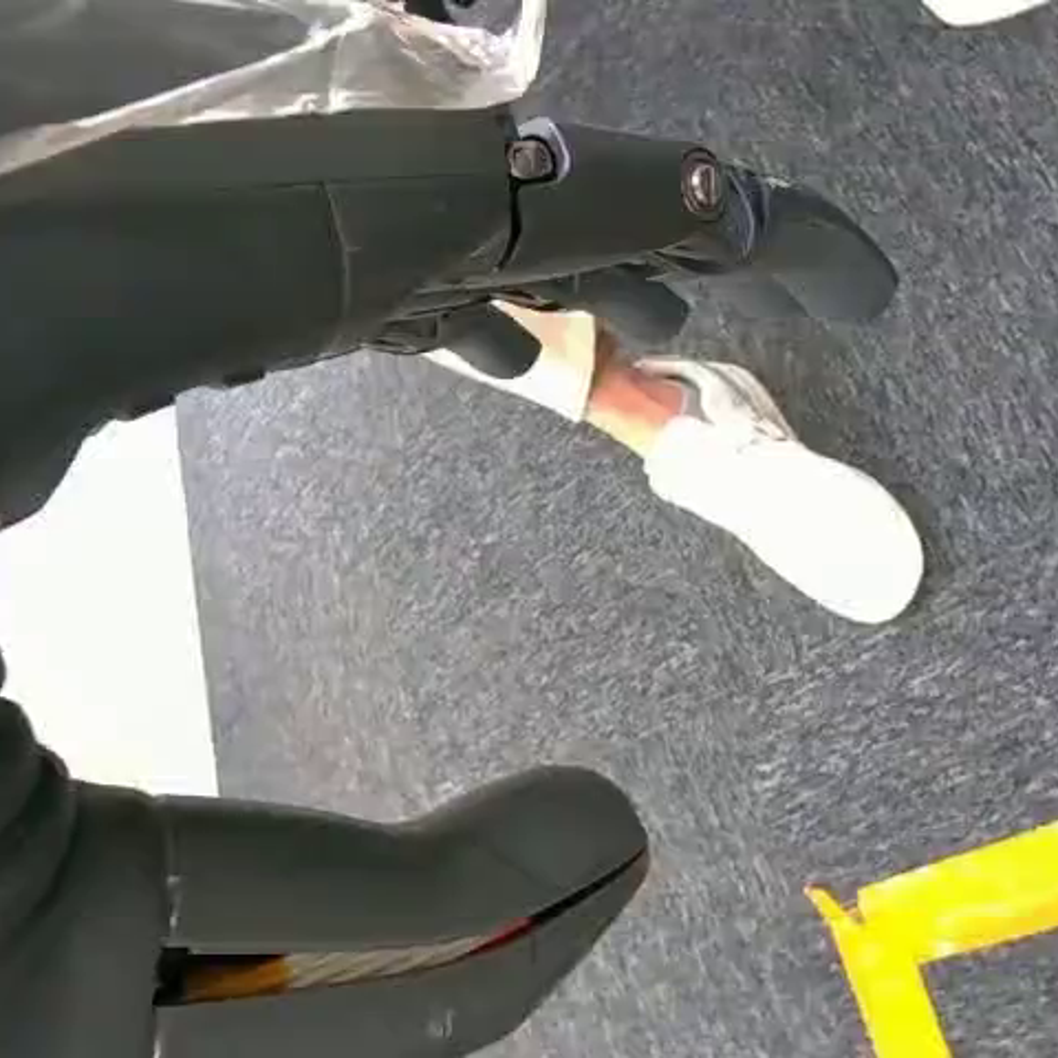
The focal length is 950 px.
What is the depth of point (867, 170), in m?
0.732
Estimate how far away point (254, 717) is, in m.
1.434
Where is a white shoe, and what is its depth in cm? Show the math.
Pixel: (801, 505)
Endpoints: (677, 416), (920, 580)
Size in pixels = √((920 - 677)² + (580 - 416)²) = 293 px
Physical size ≈ 20.9 cm
Distance from the camera = focal length · physical size / size in pixels = 950 · 20.9 / 293 = 67.8 cm
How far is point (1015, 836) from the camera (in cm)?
61.9
